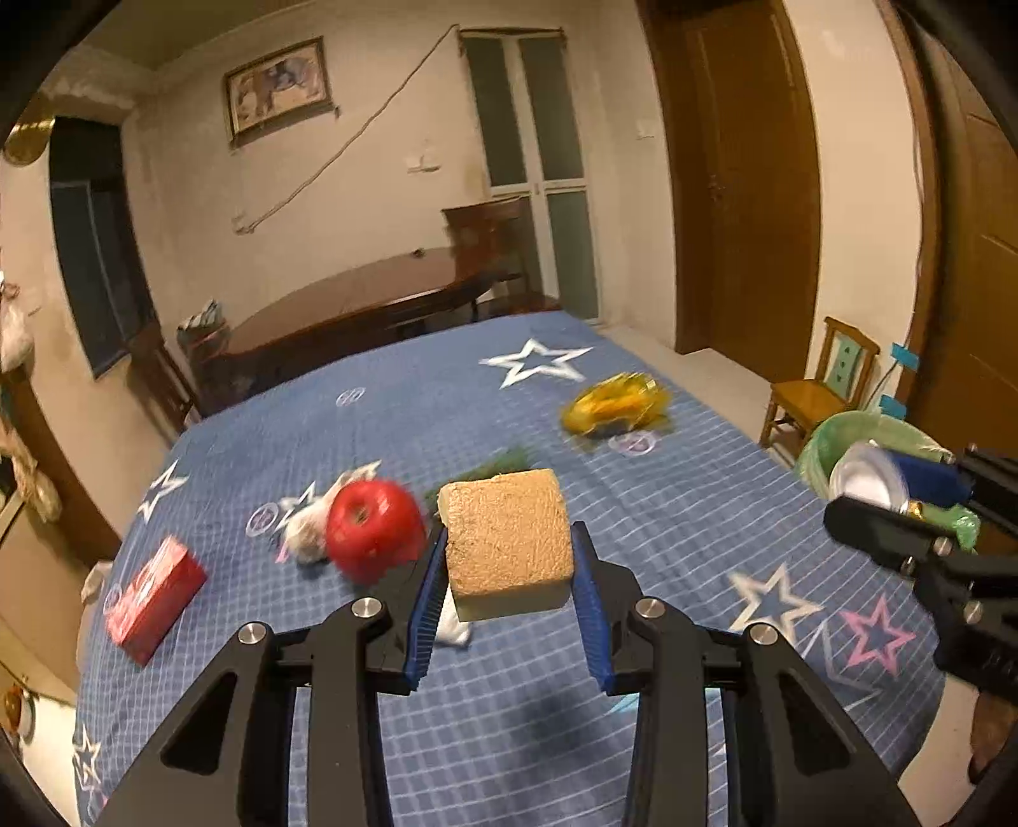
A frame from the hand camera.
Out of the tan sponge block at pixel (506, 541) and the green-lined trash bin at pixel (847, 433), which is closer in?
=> the tan sponge block
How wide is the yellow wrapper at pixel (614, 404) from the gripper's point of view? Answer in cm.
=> 5.6 cm
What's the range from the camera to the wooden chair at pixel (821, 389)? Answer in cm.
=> 109.1 cm
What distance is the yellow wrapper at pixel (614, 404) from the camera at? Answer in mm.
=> 370 mm
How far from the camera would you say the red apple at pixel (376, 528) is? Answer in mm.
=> 241 mm
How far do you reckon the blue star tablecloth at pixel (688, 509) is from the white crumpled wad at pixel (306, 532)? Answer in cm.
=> 30.2 cm
